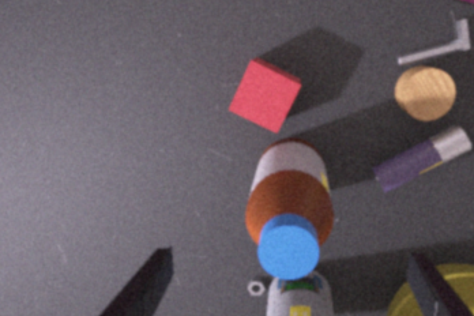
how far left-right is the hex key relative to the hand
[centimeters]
right: 10.4
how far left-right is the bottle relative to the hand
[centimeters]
left: 0.1
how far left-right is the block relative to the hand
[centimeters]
left: 1.8
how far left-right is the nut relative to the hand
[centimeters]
left: 3.0
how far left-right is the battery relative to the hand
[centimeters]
right: 9.5
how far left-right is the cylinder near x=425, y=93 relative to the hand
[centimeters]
right: 9.2
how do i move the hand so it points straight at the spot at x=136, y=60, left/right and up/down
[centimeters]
left: 11.5, up: 5.4
